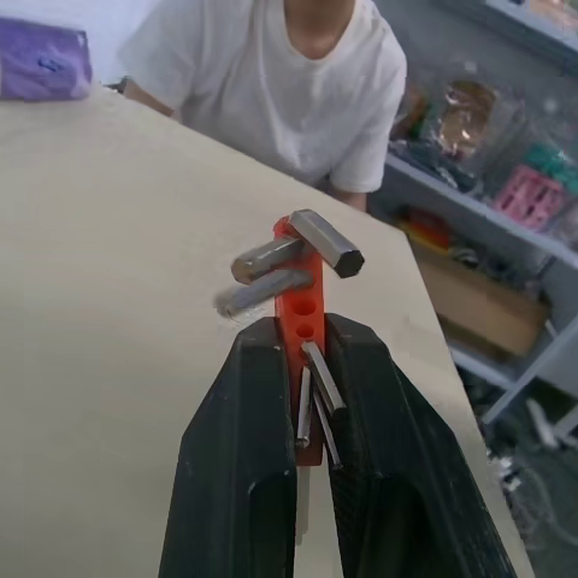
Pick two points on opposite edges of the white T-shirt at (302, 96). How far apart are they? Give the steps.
Real span ≈ 42.3 cm
Edge pixels: (153, 96), (401, 96)
Apparent span = 401 - 153 = 248 px
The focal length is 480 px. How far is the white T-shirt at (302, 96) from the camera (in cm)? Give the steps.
Distance from the camera = focal length * real span / apparent span = 480 * 42.3 / 248 = 81.9 cm
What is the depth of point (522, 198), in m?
1.223
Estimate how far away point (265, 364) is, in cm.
7.6
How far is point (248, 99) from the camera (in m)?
0.797
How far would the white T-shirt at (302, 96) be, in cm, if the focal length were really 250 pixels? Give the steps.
Distance from the camera = focal length * real span / apparent span = 250 * 42.3 / 248 = 42.6 cm
